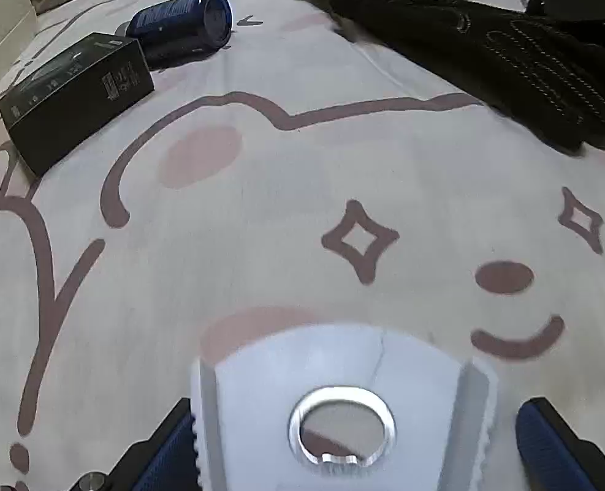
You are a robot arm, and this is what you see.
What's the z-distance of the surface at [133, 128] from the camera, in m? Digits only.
0.21
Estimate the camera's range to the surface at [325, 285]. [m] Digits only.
0.13
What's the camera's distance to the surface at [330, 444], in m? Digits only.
0.10
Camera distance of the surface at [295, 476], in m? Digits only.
0.10
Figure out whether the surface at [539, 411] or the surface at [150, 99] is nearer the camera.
surface at [539, 411]
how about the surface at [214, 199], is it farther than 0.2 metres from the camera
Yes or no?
No.
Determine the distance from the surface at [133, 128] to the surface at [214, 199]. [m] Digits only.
0.10
